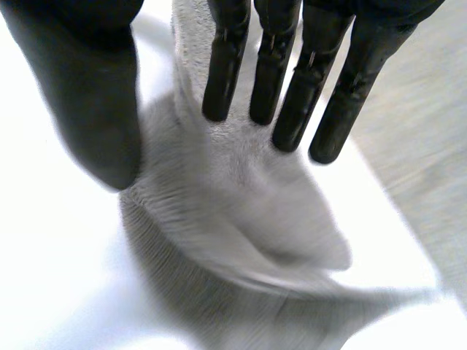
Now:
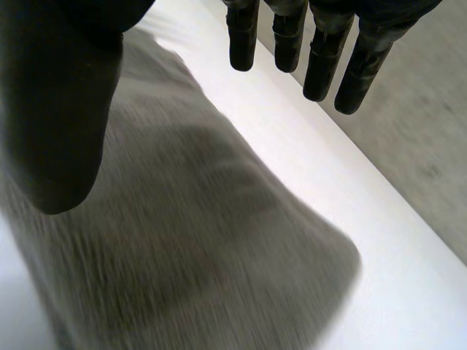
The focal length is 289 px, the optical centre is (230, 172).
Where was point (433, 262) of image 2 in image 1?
out of view
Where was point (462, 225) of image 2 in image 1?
out of view
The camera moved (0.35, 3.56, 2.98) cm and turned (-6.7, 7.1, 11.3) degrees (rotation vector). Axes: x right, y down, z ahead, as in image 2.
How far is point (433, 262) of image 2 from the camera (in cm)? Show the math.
Same point in image 1: out of view, so can't triangulate
Depth by eye ≈ 45.6 cm
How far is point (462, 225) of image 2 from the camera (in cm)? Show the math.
Same point in image 1: out of view, so can't triangulate
Depth by eye ≈ 53.3 cm
